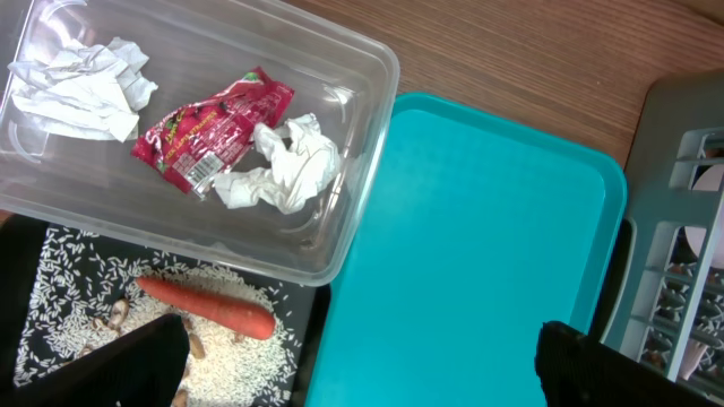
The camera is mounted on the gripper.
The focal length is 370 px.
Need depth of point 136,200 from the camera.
roughly 33 centimeters
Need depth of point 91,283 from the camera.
roughly 33 centimeters
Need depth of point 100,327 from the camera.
roughly 33 centimeters
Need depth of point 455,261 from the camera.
roughly 40 centimeters
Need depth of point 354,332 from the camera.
roughly 38 centimeters
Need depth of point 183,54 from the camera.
roughly 33 centimeters
